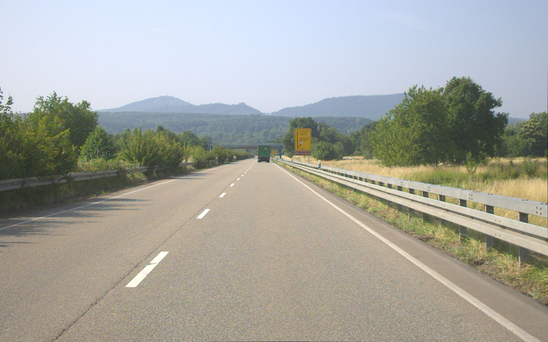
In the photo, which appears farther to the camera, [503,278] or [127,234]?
[127,234]

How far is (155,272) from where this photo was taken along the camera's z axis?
12.5 meters

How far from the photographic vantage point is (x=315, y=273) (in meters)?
12.5

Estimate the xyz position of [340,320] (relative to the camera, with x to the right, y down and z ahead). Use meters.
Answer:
(0.64, 1.41, 9.07)

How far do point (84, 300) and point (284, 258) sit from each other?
472 cm

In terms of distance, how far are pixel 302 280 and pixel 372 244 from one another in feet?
16.4

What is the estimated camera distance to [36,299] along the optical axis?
1002 cm

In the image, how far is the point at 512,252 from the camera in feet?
48.7

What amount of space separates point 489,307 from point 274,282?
2790mm

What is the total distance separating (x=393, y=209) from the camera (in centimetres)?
2724

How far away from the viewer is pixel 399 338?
832 centimetres

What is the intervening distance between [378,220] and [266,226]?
144 inches

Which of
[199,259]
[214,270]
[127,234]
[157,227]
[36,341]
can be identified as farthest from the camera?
[157,227]

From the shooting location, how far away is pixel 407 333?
8.58m

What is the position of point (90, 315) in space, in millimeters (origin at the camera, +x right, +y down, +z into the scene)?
(-1697, 1374, 9120)

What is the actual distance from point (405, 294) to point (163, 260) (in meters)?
4.23

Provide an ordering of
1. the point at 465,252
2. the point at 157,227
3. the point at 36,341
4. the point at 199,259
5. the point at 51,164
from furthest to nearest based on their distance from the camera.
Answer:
1. the point at 51,164
2. the point at 157,227
3. the point at 465,252
4. the point at 199,259
5. the point at 36,341

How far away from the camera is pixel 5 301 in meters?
10.0

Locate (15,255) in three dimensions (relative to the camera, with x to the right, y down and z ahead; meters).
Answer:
(-3.73, 1.27, 14.23)

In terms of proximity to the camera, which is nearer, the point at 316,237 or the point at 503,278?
the point at 503,278

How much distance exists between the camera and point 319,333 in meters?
8.42

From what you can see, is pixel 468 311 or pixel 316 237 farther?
pixel 316 237

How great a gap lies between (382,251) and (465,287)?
4125 millimetres
